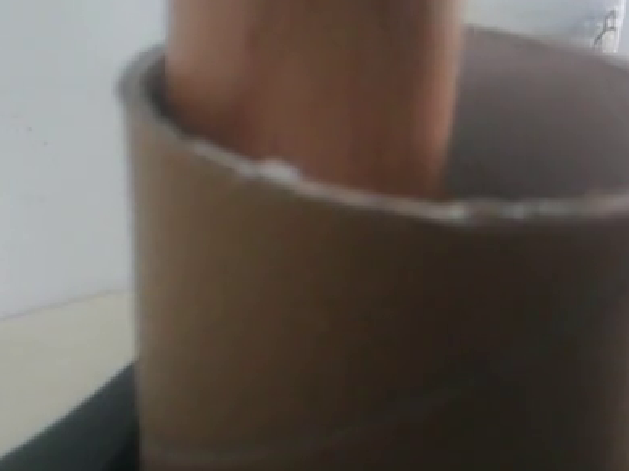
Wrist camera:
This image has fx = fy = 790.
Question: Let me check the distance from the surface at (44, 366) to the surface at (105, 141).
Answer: 6 inches

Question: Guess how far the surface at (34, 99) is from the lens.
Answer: 19 inches

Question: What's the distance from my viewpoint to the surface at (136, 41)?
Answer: 19 inches

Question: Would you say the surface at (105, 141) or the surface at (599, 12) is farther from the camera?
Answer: the surface at (105, 141)

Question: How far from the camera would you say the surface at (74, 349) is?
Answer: 20 inches

